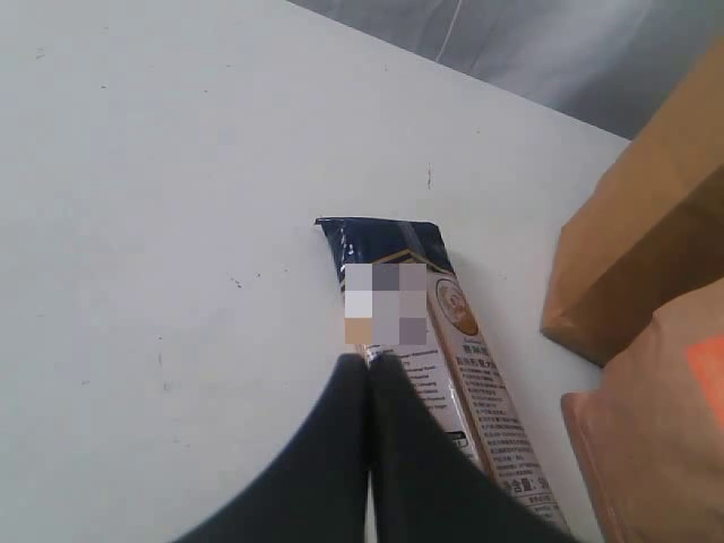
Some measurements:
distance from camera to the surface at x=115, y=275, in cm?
31.4 cm
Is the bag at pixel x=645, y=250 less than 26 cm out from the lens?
No
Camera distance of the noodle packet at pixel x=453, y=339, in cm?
33.5 cm
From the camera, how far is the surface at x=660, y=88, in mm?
775 mm
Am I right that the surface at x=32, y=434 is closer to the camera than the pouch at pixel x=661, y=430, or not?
Yes
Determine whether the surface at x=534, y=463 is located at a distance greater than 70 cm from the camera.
No
